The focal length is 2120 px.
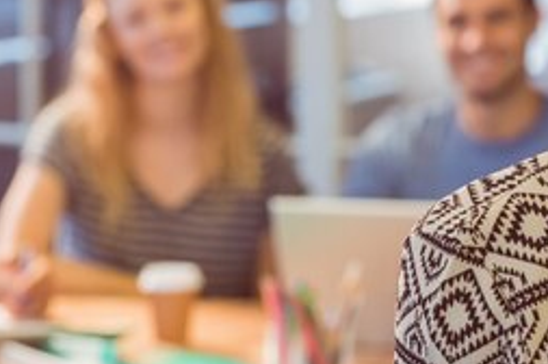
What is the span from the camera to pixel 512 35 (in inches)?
160

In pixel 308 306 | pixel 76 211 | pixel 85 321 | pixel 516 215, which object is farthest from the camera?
pixel 76 211

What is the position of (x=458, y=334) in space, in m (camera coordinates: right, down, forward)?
(0.11, 0.09, 1.32)

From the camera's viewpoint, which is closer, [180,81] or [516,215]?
[516,215]

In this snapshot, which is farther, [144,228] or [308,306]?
[144,228]

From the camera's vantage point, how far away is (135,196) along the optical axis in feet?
13.4

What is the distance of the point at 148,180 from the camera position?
411 centimetres

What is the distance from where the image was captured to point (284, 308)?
9.42 ft

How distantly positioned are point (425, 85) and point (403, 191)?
505mm

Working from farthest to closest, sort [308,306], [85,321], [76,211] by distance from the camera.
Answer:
1. [76,211]
2. [85,321]
3. [308,306]

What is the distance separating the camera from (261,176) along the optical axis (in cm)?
411

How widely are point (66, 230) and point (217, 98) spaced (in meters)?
0.41

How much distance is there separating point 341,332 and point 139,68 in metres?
1.26

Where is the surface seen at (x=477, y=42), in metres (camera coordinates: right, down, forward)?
(0.39, -0.26, 4.02)

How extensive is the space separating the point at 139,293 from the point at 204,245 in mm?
253

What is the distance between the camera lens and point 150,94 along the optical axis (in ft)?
13.6

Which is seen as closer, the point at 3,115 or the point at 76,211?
the point at 76,211

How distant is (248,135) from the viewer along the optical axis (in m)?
4.12

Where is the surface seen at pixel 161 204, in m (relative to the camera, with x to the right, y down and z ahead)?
(-0.22, 0.04, 4.08)

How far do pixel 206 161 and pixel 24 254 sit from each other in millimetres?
583

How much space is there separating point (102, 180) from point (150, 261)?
0.18 metres

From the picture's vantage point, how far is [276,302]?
9.42 feet

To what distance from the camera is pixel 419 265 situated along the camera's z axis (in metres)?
1.34
